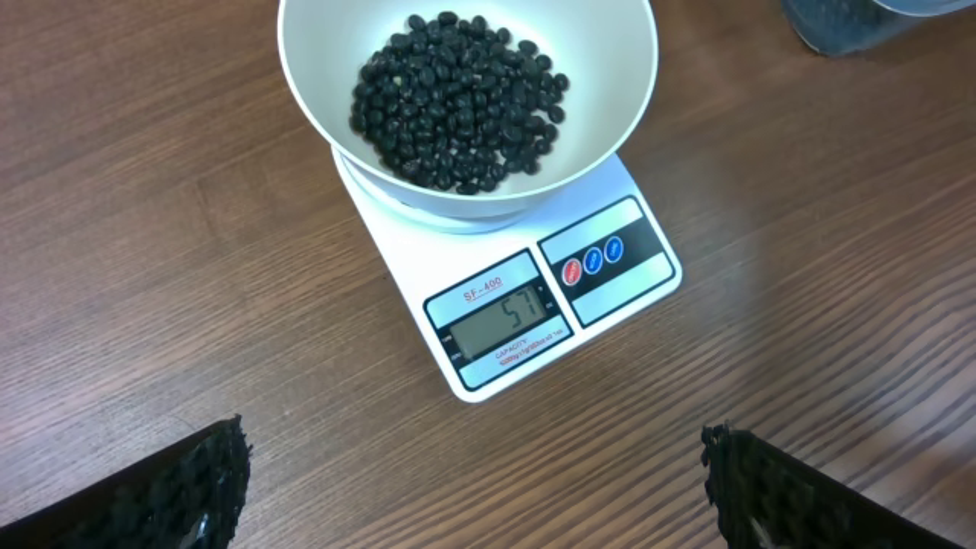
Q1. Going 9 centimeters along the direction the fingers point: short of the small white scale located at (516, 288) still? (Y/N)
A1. Y.

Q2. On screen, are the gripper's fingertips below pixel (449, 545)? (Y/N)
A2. N.

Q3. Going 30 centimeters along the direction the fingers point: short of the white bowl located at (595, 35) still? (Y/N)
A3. N.

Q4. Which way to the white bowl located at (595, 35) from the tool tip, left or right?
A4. right

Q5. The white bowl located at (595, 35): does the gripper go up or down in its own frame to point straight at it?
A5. up

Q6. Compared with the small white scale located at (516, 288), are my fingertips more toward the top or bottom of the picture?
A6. Bottom.

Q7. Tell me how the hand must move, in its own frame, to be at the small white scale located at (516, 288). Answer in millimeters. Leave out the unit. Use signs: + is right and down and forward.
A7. (15, 55, 173)

